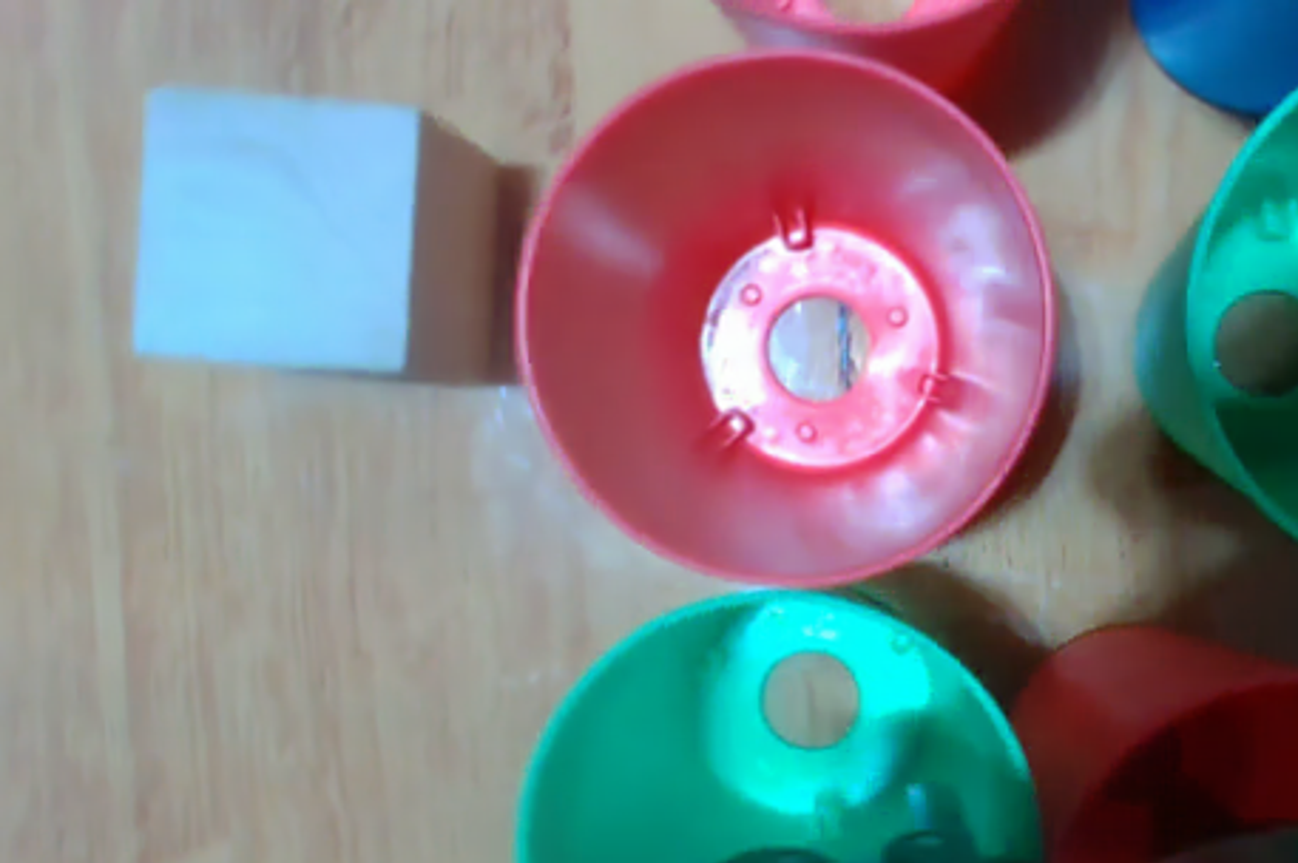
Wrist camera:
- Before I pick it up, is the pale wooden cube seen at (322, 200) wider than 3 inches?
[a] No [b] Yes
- a
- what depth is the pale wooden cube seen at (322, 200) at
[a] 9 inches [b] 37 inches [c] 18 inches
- a
